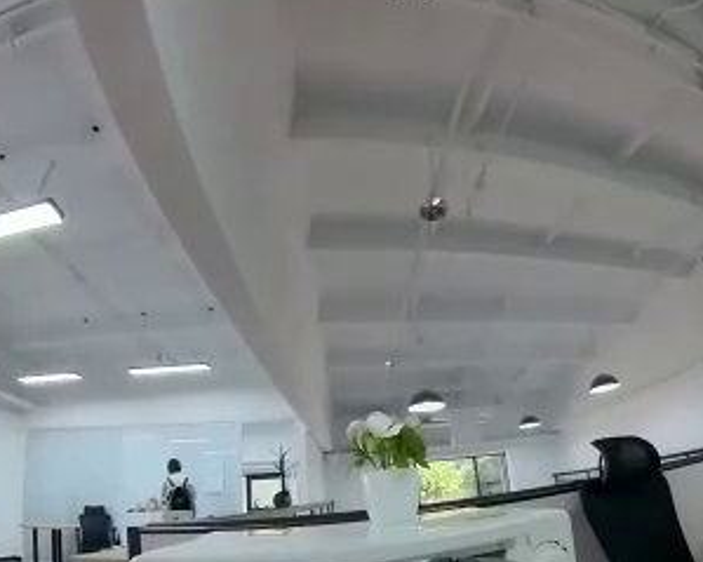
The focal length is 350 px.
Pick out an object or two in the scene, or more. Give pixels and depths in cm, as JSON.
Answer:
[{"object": "oven", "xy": [342, 549], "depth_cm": 23.9}]

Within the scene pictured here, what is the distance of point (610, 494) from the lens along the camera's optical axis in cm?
72.1

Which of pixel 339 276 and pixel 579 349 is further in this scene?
pixel 579 349

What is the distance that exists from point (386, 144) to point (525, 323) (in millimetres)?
3471

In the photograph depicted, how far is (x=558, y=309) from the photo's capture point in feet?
15.99

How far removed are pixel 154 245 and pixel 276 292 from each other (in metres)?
2.00

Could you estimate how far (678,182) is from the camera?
2765 mm

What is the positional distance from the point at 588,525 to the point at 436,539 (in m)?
0.91

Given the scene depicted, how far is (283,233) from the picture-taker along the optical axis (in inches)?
111.63

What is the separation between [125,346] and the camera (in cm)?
514.0

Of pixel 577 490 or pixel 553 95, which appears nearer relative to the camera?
pixel 577 490

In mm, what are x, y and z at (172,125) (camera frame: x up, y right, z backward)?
(504, -570, -1146)

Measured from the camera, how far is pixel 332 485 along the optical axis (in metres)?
5.38

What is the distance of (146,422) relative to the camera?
16.114 ft

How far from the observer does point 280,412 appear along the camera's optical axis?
5105 millimetres

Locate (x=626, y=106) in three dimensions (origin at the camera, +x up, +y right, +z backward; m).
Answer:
(1.574, 2.047, -2.333)

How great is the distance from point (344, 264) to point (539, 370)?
4114 millimetres

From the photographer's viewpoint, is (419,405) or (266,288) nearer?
(266,288)
